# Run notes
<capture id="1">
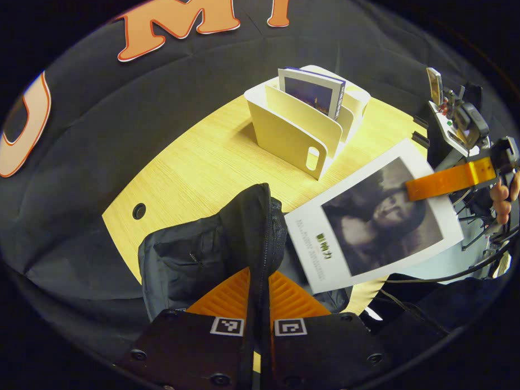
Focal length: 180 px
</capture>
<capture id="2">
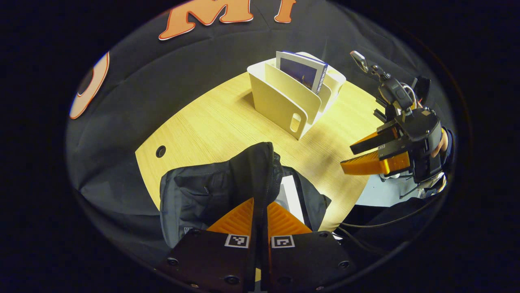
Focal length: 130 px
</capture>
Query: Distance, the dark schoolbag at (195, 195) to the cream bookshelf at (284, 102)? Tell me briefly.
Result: It comes to 371mm.
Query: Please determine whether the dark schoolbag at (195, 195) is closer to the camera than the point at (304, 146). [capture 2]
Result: Yes.
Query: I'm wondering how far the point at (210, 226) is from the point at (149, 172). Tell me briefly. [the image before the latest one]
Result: Looks like 357mm.
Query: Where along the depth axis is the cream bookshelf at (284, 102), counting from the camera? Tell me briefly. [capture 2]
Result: That's 330mm.
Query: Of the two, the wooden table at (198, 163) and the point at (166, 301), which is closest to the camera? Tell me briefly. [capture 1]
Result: The point at (166, 301) is closer to the camera.
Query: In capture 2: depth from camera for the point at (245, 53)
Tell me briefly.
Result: Around 490mm.
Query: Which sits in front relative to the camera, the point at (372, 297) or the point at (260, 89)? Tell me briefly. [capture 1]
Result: Going with the point at (372, 297).
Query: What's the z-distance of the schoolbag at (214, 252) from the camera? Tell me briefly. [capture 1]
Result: 343mm from the camera.
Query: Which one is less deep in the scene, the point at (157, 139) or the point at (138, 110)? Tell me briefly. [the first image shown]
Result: That would be the point at (138, 110).
